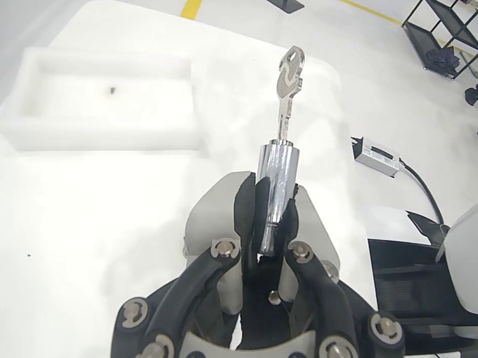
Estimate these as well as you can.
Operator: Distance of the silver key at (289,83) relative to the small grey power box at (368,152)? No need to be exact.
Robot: About 1.40 m
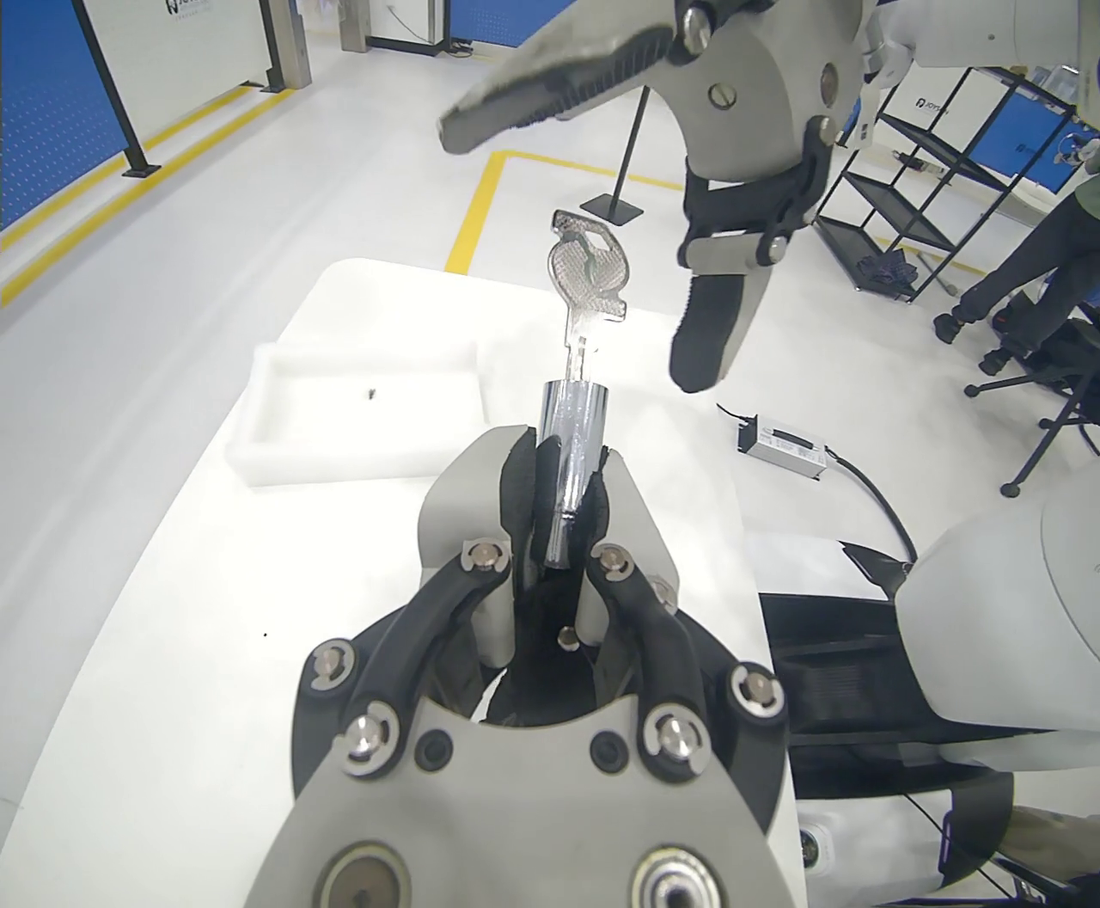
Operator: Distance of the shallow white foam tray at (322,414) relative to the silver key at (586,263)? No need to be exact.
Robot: About 0.41 m
